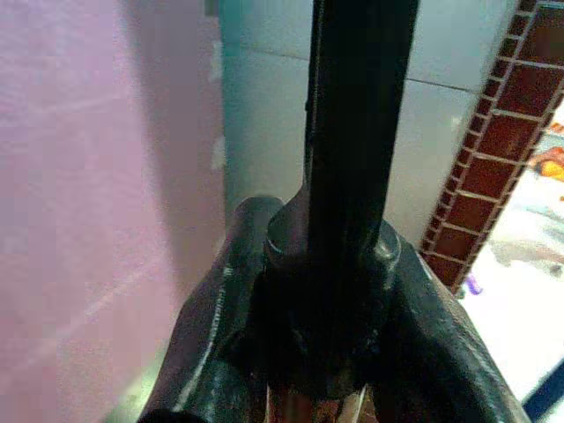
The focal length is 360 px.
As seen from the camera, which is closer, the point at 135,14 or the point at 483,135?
the point at 135,14

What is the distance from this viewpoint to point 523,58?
1.057 ft

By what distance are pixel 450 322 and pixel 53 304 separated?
0.270 m

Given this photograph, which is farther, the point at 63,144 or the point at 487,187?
the point at 487,187

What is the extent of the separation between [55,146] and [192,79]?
0.142 meters

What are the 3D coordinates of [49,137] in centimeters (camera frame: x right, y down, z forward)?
(-13.8, -4.2, 21.3)

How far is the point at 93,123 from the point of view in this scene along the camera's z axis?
23.8cm

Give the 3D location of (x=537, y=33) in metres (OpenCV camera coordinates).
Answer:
(0.217, -0.150, 0.309)

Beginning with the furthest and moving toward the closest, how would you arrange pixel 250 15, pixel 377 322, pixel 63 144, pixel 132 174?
pixel 250 15
pixel 132 174
pixel 63 144
pixel 377 322

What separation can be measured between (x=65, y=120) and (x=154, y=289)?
19.3cm

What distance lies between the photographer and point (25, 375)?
24.3 centimetres

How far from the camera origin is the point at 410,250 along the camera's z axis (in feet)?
0.232

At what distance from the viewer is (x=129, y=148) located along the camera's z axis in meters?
0.274

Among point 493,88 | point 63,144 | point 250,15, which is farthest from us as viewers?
point 250,15

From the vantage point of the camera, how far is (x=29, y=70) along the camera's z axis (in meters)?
0.191

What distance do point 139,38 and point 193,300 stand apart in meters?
0.250

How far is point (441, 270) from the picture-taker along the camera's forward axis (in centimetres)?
46.7

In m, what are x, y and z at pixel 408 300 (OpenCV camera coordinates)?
(0.021, 0.015, 0.060)

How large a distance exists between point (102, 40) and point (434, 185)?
0.358 m

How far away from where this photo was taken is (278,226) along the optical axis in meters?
0.064

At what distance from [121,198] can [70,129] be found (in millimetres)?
71

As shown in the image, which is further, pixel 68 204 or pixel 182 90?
pixel 182 90

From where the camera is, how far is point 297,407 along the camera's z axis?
0.235 ft
